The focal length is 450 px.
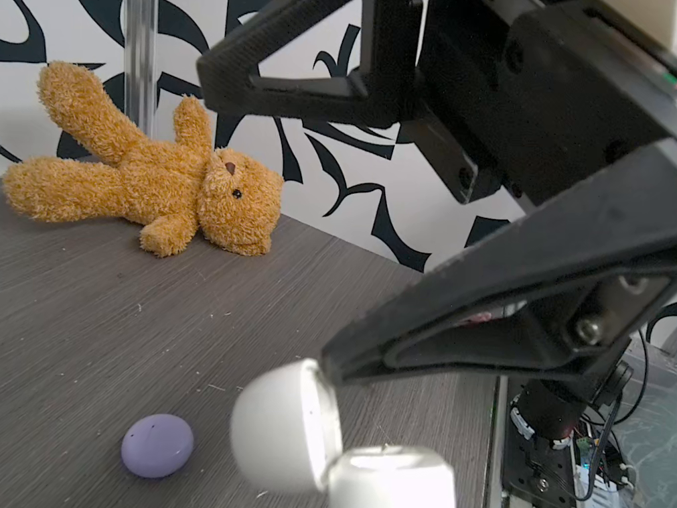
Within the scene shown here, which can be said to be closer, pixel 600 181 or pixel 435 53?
pixel 600 181

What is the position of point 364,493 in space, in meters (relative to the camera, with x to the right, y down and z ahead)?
(0.004, 0.032, 0.062)

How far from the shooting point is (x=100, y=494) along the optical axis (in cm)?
32.6

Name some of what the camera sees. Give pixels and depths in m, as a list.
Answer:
- closed purple case (156, 445): 0.344 m

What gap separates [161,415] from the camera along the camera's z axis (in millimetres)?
369

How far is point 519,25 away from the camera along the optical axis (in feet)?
0.372

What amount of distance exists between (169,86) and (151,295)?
48.6 cm

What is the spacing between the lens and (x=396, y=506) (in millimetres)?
60

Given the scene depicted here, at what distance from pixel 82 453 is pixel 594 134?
0.389 meters

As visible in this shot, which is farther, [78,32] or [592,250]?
[78,32]

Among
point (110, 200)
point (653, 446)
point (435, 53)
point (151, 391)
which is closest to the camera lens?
point (435, 53)

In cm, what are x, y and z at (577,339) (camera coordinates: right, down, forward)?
(6.1, 2.0, 10.7)

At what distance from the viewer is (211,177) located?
60.9 cm

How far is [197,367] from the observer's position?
446mm

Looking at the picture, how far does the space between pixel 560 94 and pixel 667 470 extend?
53.7 centimetres

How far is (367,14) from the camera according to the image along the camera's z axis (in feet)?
0.507

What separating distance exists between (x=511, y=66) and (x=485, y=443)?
406 millimetres

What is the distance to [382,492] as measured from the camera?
61mm
